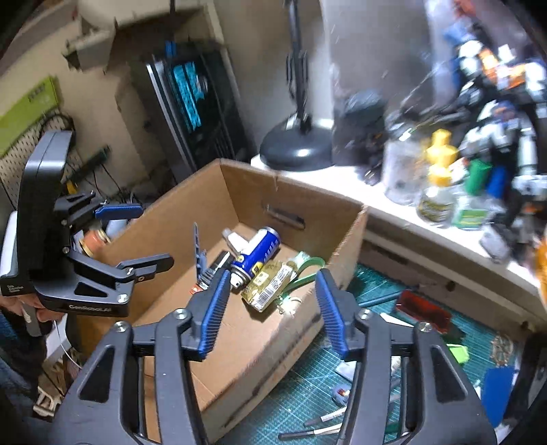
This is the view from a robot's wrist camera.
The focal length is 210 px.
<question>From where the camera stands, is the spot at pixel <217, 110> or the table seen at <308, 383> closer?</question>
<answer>The table seen at <308, 383></answer>
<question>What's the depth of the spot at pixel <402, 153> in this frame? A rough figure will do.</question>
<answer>18cm</answer>
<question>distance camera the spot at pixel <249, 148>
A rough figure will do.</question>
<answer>46cm</answer>
